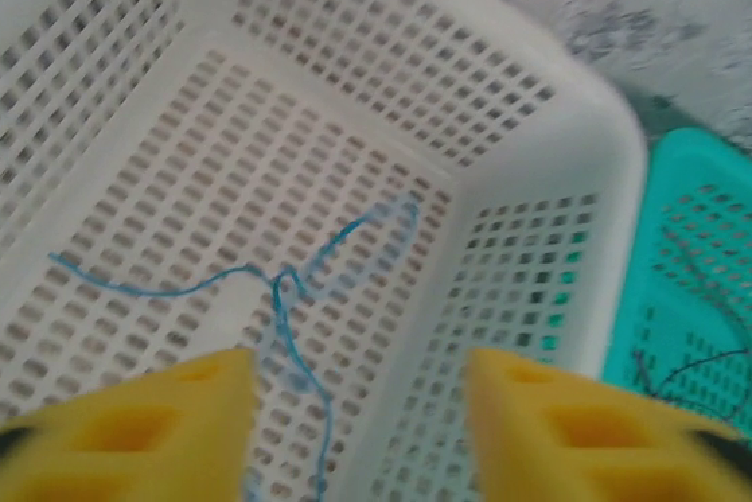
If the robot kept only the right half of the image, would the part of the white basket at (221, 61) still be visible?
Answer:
no
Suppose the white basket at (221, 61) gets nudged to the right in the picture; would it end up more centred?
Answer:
yes
